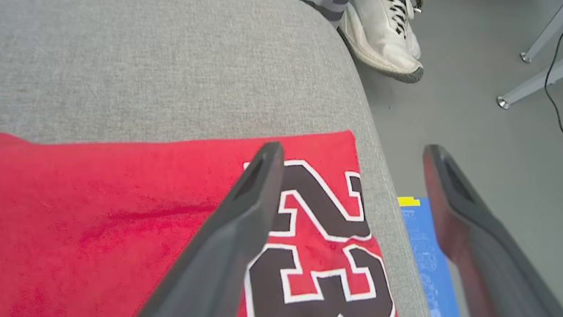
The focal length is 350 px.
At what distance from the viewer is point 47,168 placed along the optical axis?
17.1 cm

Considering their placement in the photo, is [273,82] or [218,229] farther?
[273,82]

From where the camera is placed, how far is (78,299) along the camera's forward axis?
161mm

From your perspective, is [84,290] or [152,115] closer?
[84,290]

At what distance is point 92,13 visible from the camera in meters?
0.257

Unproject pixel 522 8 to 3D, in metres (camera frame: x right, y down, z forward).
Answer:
(0.832, -0.518, 1.059)

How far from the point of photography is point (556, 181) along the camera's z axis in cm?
78.9

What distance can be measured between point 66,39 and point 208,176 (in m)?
0.143

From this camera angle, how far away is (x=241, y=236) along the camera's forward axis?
85mm

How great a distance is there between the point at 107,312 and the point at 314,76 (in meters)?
0.209

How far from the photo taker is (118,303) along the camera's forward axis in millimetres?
160

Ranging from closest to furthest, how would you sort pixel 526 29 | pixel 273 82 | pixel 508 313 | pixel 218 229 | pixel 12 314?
pixel 508 313 < pixel 218 229 < pixel 12 314 < pixel 273 82 < pixel 526 29

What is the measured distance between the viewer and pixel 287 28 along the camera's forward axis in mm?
312

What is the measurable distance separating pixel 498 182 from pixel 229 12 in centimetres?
74.2

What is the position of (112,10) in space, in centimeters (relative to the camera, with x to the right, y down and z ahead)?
(-12.1, -10.6, 26.3)

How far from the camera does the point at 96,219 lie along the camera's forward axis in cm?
17.5

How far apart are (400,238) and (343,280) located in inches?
3.16
